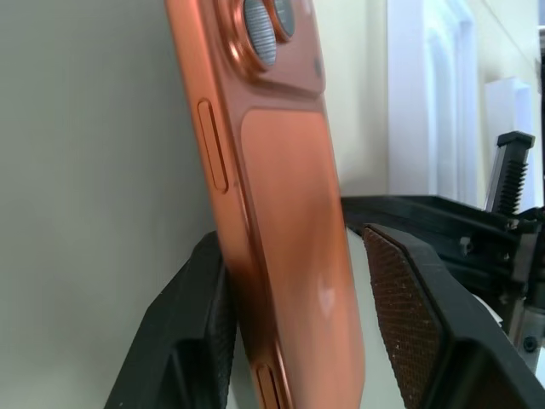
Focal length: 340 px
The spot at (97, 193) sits 73 mm from the camera.
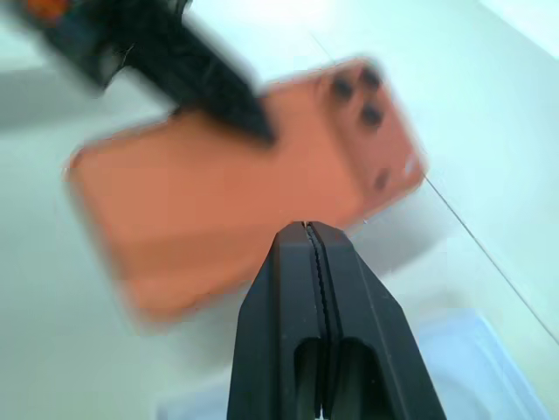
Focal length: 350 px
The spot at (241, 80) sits 154 mm from the camera.
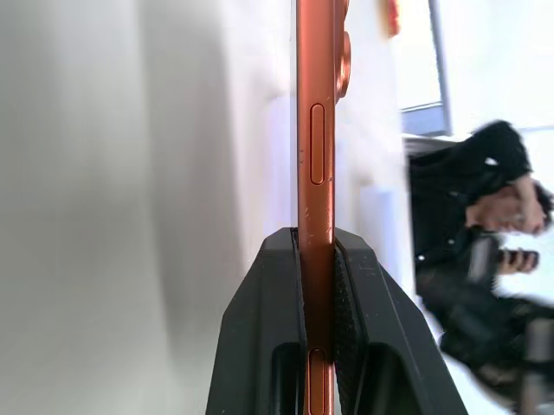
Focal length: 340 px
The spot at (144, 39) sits 123 mm from the camera.
